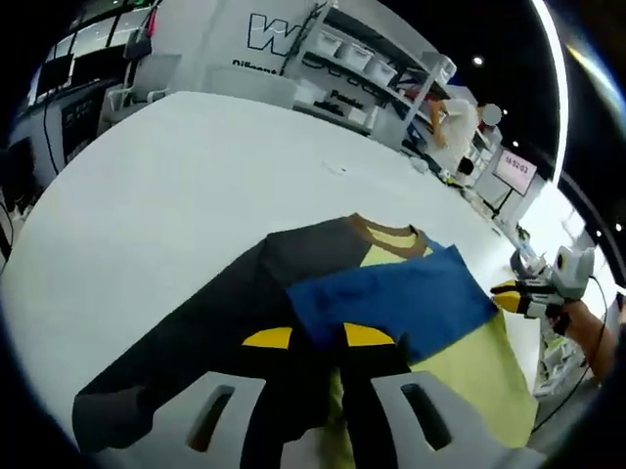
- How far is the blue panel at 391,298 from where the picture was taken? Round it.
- In this image, the depth of the blue panel at 391,298 is roughly 17 cm.
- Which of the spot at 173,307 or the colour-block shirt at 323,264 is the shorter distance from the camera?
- Looking at the spot at 173,307 and the colour-block shirt at 323,264, the camera sits closer to the spot at 173,307.
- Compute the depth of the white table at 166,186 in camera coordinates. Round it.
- The white table at 166,186 lies at roughly 17 cm from the camera.
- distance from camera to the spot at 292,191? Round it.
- Along the camera's viewing axis, the spot at 292,191 is 26 cm out.
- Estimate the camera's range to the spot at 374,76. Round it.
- Relative to the camera, the spot at 374,76 sits at a depth of 167 cm.
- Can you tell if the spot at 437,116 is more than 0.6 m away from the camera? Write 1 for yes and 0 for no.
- 1
